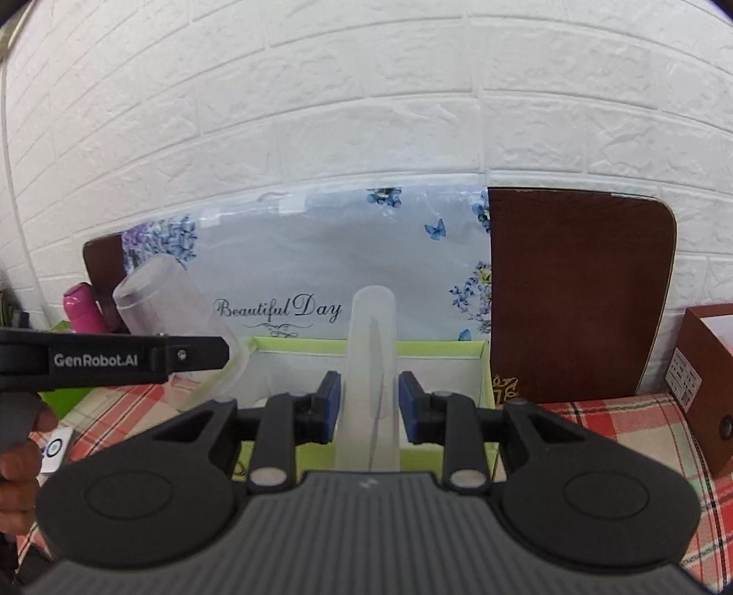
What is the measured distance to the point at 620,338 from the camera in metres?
0.297

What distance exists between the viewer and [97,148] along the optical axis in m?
0.363

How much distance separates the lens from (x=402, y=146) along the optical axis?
0.965 ft

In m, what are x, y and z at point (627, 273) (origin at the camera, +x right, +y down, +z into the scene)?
(0.261, -0.023, 0.268)

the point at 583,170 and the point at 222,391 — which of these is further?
the point at 222,391

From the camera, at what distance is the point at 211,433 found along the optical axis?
6.9 centimetres

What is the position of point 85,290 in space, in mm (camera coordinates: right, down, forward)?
(-474, -9, 429)

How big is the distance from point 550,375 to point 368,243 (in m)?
0.249

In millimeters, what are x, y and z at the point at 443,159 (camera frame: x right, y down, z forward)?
(70, -126, 291)

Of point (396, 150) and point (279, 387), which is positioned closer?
point (396, 150)

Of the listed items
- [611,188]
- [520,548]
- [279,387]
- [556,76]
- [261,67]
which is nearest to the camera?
[520,548]

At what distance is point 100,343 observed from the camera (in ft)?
0.310

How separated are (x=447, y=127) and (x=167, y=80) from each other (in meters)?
0.335

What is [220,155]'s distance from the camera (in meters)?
0.335

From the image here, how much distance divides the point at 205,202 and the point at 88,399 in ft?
1.454

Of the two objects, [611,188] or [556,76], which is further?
[611,188]

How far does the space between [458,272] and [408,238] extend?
0.057m

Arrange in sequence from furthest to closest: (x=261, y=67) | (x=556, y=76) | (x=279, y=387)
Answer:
(x=279, y=387) > (x=261, y=67) > (x=556, y=76)

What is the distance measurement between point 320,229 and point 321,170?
60 mm

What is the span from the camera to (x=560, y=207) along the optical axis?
26.4 cm

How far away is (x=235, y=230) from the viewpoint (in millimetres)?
346

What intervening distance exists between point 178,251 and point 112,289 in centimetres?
21.6

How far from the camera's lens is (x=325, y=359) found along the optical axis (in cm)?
38.9
